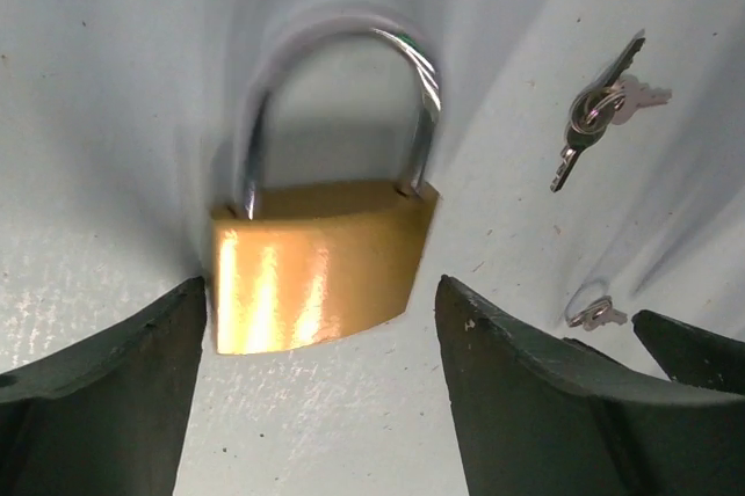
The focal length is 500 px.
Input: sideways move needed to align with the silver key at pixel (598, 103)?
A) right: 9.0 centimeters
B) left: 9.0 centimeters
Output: A
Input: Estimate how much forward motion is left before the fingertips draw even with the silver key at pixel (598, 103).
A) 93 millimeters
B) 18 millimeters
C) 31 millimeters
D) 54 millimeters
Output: D
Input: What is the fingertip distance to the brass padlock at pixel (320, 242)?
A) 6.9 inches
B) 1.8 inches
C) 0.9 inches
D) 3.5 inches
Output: C
